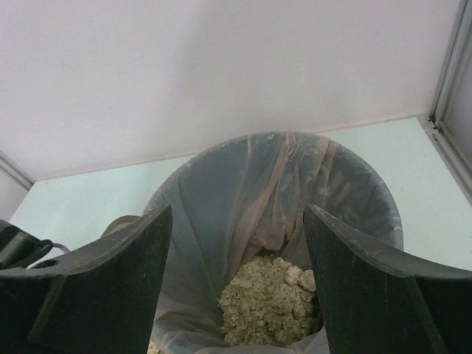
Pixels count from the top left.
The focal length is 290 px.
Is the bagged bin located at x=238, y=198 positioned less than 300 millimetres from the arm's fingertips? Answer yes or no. yes
